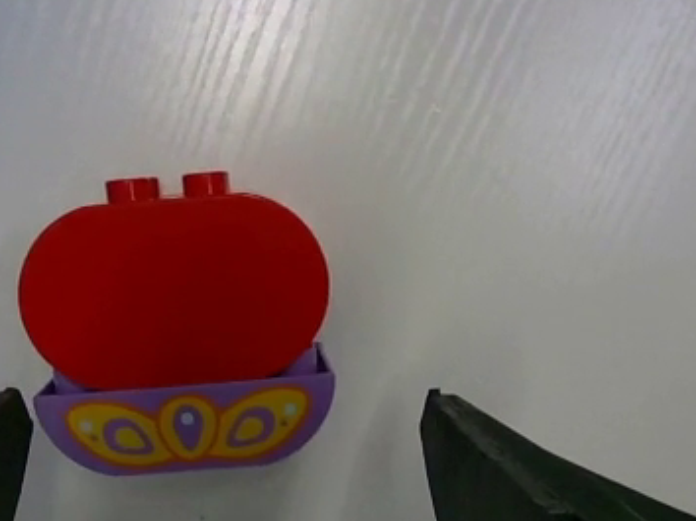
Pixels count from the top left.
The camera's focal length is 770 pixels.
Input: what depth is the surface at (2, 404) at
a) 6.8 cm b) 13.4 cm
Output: b
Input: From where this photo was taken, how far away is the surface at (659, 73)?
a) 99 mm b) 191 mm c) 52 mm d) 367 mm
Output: b
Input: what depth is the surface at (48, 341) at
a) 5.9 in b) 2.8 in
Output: a
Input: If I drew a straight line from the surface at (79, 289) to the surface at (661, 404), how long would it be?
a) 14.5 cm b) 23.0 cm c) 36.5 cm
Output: a
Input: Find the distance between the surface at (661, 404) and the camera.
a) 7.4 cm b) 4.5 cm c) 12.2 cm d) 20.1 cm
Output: d
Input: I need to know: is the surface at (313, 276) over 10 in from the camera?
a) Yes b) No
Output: b
